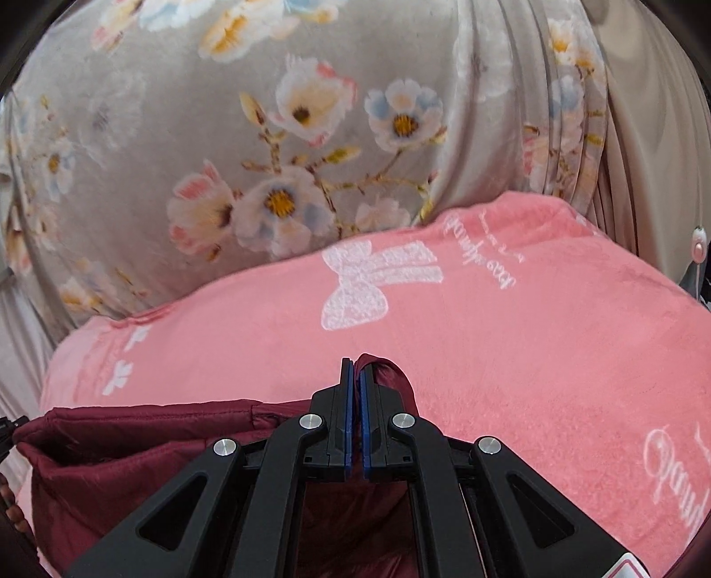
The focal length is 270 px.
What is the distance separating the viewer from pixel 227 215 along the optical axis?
52.2cm

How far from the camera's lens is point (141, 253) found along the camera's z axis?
1.664 ft

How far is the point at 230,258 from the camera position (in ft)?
1.953

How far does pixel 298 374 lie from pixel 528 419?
0.276 meters

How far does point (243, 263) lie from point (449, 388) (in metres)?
0.537

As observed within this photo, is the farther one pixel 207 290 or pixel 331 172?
pixel 207 290

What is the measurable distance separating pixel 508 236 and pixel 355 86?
429 millimetres

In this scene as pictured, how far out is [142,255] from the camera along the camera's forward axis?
51.1 cm

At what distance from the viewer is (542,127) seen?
44.2 cm

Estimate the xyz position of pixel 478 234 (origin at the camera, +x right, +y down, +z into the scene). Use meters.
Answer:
(0.257, -0.136, 0.535)

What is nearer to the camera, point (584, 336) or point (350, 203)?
point (584, 336)

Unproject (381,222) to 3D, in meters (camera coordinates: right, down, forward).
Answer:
(0.057, -0.176, 0.620)

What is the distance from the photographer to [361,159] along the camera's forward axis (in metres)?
0.517

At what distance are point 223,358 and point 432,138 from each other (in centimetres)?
58.5

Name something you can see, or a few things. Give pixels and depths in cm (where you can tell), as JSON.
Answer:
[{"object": "pink blanket", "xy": [533, 337], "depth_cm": 28.1}, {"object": "maroon garment", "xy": [133, 444]}]

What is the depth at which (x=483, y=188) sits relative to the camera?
55.0 centimetres

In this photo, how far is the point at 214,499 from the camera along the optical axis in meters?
0.045

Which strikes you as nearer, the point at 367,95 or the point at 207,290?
the point at 367,95
